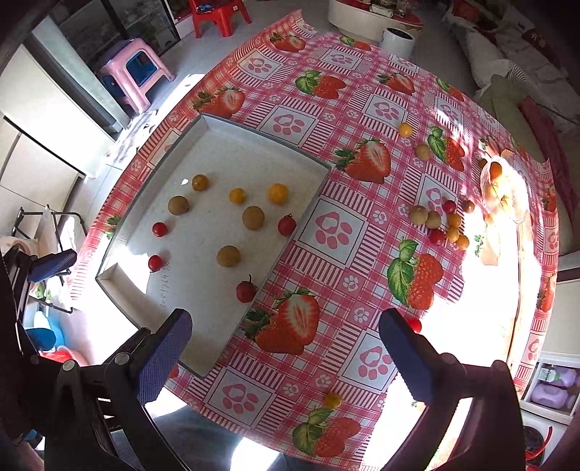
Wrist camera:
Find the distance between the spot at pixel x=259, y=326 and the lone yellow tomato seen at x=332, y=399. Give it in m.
About 0.127 m
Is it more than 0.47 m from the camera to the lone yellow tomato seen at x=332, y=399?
No
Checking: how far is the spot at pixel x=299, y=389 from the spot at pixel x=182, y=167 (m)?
About 0.336 m
